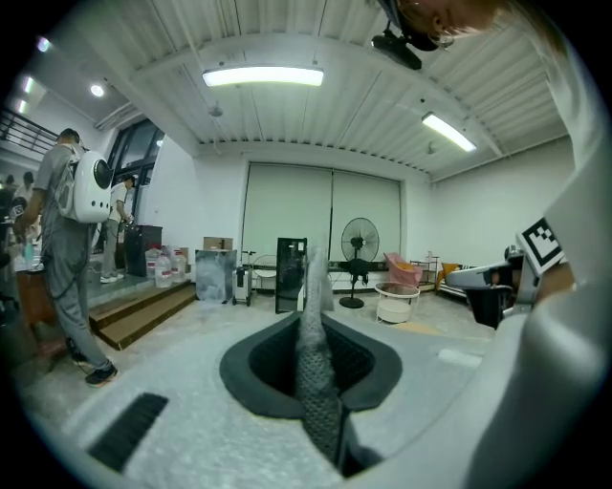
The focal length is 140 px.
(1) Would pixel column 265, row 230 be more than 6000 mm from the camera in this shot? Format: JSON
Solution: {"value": false}
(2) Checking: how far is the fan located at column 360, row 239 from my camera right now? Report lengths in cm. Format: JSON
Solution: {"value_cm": 227.4}
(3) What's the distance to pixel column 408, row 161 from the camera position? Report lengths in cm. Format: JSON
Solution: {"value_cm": 266.5}
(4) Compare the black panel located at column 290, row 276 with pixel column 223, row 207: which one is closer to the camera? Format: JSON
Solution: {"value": "black panel located at column 290, row 276"}
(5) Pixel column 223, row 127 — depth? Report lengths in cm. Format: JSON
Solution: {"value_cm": 195.4}
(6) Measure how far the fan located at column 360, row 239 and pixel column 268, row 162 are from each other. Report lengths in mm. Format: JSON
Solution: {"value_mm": 2366}
